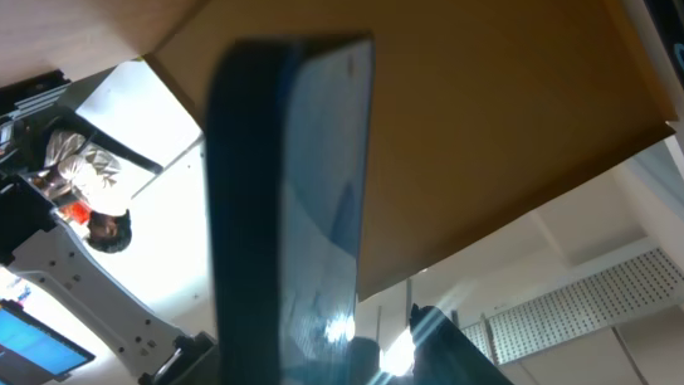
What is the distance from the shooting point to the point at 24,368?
4.795ft

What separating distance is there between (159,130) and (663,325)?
118.81 inches

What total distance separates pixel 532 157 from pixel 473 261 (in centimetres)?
232.9

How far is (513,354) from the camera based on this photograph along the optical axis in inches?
94.27

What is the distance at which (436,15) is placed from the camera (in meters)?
0.786

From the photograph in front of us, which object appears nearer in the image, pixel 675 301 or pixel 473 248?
pixel 675 301

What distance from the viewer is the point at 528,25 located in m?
0.769

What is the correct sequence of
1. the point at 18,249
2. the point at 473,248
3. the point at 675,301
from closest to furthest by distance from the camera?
the point at 18,249 < the point at 675,301 < the point at 473,248

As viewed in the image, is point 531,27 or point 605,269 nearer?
point 531,27

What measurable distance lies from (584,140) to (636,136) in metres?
0.117

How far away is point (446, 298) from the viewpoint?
128.05 inches

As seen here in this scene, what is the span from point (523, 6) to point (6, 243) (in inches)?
34.32

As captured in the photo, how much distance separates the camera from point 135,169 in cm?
262.4

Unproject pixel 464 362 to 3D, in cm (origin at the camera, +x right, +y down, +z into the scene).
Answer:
(2.0, 2.8, 6.6)

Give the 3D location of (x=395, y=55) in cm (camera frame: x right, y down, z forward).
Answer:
(11.0, -28.1, 82.9)

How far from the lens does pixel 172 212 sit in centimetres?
283.5

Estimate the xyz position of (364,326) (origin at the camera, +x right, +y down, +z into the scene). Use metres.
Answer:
(0.183, 1.094, 3.370)

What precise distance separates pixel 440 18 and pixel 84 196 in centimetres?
217.0

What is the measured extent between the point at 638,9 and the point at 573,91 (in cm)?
17.4

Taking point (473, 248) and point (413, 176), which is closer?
point (413, 176)

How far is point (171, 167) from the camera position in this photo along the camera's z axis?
8.796ft

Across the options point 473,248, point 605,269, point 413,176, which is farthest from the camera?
point 473,248

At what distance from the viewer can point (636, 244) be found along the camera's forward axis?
2.334 meters
